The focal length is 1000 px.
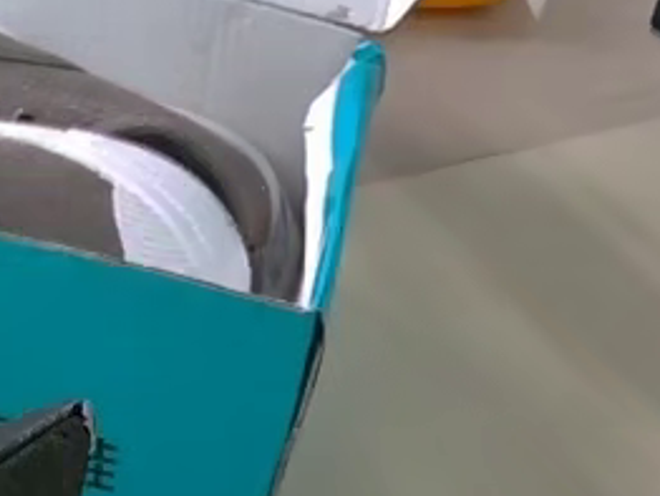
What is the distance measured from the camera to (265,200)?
0.869 feet

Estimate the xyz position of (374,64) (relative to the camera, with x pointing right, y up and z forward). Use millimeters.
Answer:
(12, 48, 273)

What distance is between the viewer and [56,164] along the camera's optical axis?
22.9cm

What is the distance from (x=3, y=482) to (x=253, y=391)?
0.405 ft

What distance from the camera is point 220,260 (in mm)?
237

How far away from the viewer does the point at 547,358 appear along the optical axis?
12.39 inches

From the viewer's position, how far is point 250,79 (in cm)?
31.1

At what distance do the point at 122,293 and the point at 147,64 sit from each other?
14.3 cm

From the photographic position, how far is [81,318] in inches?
7.59

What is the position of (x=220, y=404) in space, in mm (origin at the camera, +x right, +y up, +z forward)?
(-22, -32, 203)

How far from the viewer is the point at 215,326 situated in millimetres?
191

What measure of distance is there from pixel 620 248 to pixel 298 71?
0.471 feet

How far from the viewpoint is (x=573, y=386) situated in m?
0.306

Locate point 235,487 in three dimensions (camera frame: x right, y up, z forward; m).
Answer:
(-0.021, -0.053, 0.216)

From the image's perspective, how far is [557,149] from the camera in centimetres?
41.9
